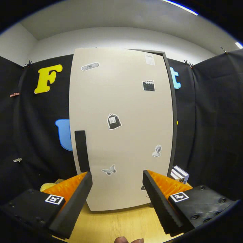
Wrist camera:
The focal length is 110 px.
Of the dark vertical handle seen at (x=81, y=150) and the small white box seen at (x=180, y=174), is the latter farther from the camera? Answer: yep
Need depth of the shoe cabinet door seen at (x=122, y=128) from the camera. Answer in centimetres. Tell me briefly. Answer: It's roughly 31.7 cm from the lens.
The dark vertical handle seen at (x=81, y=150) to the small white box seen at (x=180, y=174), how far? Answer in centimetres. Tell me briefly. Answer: roughly 57.5 cm
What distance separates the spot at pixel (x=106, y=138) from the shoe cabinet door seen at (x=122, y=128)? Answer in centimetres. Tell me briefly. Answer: Somewhere around 5.7 cm.
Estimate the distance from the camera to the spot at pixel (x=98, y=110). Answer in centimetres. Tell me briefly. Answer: About 29.9 cm from the camera.
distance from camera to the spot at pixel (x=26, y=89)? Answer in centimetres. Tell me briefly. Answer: I'd say 71.1 cm.
